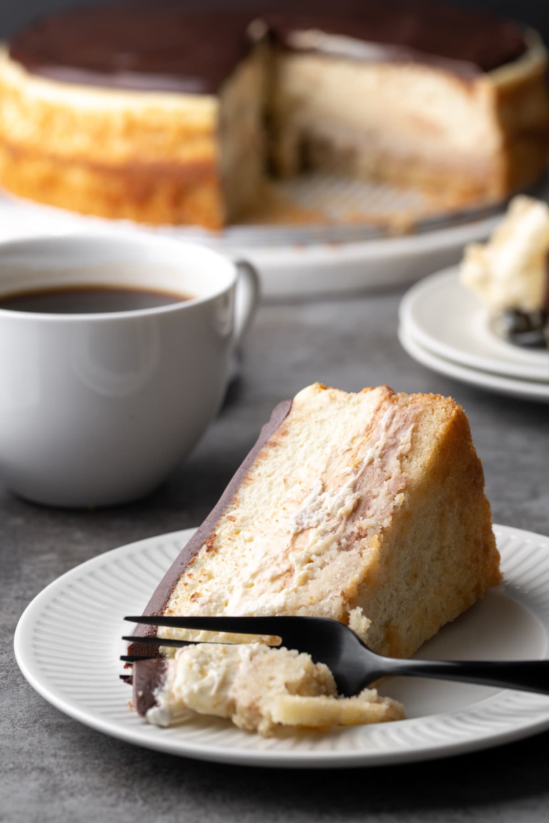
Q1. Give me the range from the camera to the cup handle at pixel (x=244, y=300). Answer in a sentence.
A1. The distance from the camera to the cup handle at pixel (x=244, y=300) is 81.8 centimeters.

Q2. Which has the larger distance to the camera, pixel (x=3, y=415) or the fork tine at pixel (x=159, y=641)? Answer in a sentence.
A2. Between pixel (x=3, y=415) and the fork tine at pixel (x=159, y=641), the one lying at greater depth is pixel (x=3, y=415).

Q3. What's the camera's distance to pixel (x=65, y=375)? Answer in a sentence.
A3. Pixel (x=65, y=375) sits 68.7 centimeters from the camera.

